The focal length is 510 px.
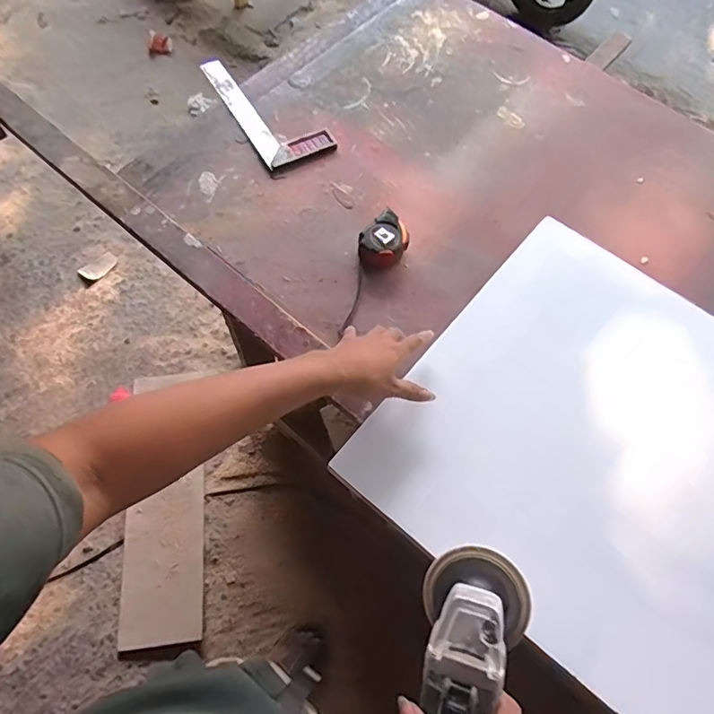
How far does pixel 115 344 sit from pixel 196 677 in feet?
4.779

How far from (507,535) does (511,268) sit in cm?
38.5

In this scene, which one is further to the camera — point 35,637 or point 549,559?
point 35,637

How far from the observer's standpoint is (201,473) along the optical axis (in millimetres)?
1503

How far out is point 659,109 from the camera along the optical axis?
0.943 meters

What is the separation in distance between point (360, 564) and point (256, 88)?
1184mm

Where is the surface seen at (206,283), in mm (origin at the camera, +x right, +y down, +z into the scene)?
(-211, -103, 719)

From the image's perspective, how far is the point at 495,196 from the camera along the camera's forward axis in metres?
0.844

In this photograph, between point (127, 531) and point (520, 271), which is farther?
point (127, 531)

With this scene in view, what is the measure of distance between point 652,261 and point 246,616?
1280 millimetres

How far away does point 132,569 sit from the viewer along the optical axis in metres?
1.402

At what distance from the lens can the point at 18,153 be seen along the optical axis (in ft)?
6.648

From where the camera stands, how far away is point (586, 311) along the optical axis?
0.762 metres

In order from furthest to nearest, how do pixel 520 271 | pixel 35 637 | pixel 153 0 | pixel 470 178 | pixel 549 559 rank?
pixel 153 0
pixel 35 637
pixel 470 178
pixel 520 271
pixel 549 559

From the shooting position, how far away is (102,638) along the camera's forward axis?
1.340m

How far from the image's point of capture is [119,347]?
1710 mm

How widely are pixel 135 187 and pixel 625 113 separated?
2.877 ft

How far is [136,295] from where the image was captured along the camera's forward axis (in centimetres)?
177.8

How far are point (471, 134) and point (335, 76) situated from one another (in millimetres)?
280

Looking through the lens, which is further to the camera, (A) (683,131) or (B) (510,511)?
(A) (683,131)

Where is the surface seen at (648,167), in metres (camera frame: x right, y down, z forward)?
(0.513, -0.333, 0.899)

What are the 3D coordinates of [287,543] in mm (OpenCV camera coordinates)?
(-196, 525, 1443)

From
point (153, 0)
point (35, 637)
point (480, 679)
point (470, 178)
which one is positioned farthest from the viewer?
point (153, 0)
